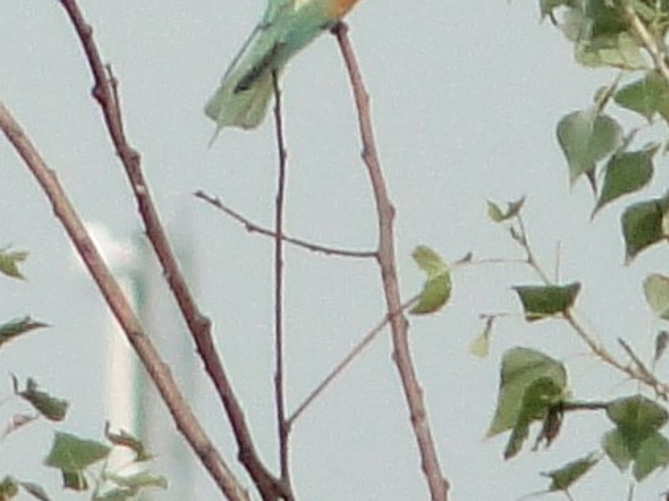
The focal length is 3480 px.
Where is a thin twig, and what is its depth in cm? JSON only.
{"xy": [397, 337], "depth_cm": 258.8}
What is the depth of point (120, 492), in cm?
249.2
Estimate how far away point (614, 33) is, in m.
2.381
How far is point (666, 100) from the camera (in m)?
2.350
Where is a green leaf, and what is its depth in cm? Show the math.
Location: (527, 392)
Edge pixels: (506, 452), (541, 353)
Span in the image = √((541 - 506)² + (452 - 353)²) = 105 px
Real span ≈ 7.2 cm
Depth = focal length × real span / span in the image = 3480 × 7.2 / 105 = 238.6 cm
